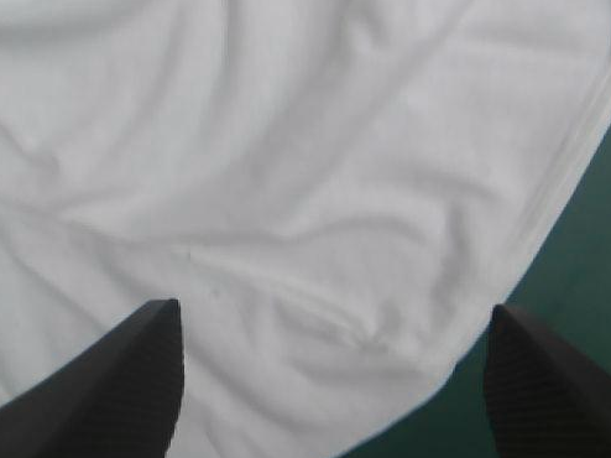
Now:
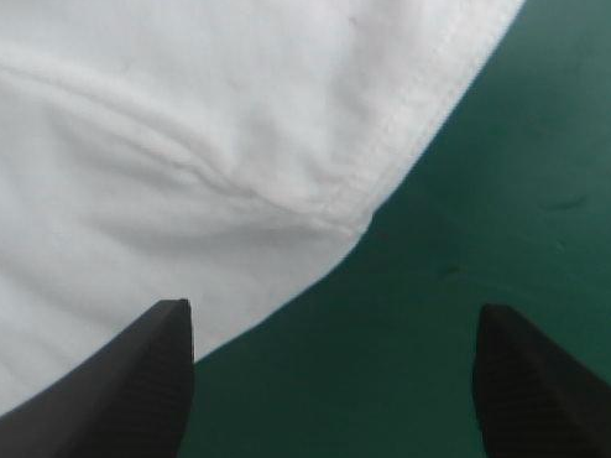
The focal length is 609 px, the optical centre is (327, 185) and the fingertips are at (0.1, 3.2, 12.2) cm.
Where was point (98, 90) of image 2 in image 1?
[303, 291]
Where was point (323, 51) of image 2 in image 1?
[426, 275]
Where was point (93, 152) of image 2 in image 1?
[295, 322]
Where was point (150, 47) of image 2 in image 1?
[334, 271]
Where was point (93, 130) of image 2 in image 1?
[297, 311]
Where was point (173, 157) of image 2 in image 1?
[340, 327]
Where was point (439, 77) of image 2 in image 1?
[491, 291]
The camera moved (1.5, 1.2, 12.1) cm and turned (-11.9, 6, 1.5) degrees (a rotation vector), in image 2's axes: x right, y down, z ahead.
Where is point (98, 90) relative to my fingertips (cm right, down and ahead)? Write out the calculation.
In image 1: (303, 291)
Lens distortion: small
Corrected for the turn = (303, 291) rotated by (11.9, -6, -1.5) degrees = (240, 165)
Disparity in x = 240 - 98 = 142 px
Pixels from centre = 240 - 327 = -87 px
Depth = (focal length · move right - pixels from centre · move ahead) / disparity = (609 · 1.5 - (-87) · 12.1) / 142 = (913.5 - (-1052.7)) / 142 = 1966.2 / 142 = 13.8 cm
Right of the camera = (x - centre x) · depth / focal length = (98 - 327) · 13.8 / 609 = -5.2 cm
Down from the camera = (y - centre y) · depth / focal length = (90 - 185) · 13.8 / 609 = -2.2 cm
Offset = (right, down, depth) - fingertips = (-5.2, -2.2, 13.8) - (0.1, 3.2, 12.2) = (-5.3, -5.4, 1.6) cm
Between the fingers? no
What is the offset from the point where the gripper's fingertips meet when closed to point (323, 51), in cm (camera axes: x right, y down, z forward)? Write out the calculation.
In image 1: (426, 275)
Lens distortion: small
Corrected for the turn = (426, 275) rotated by (11.9, -6, -1.5) degrees = (361, 146)
Disparity in y = 146 - 51 = 95 px
Pixels from centre = 146 - 185 = -39 px
Depth = (focal length · move down - pixels from centre · move ahead) / disparity = (609 · 1.2 - (-39) · 12.1) / 95 = (730.8 - (-471.9)) / 95 = 1202.7 / 95 = 12.7 cm
Right of the camera = (x - centre x) · depth / focal length = (323 - 327) · 12.7 / 609 = -0.1 cm
Down from the camera = (y - centre y) · depth / focal length = (51 - 185) · 12.7 / 609 = -2.8 cm
Offset = (right, down, depth) - fingertips = (-0.1, -2.8, 12.7) - (0.1, 3.2, 12.2) = (-0.2, -6.0, 0.5) cm
Between the fingers? no
